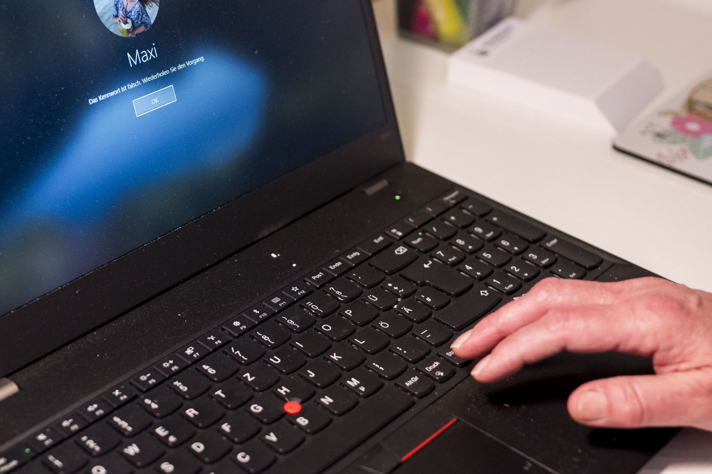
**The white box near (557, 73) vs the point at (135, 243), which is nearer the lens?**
point at (135, 243)

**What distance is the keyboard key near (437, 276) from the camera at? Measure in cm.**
53.4

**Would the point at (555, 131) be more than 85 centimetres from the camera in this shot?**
No

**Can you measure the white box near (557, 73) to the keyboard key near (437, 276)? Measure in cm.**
21.6

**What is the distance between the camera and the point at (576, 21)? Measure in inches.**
31.3

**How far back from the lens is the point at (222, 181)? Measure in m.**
0.546

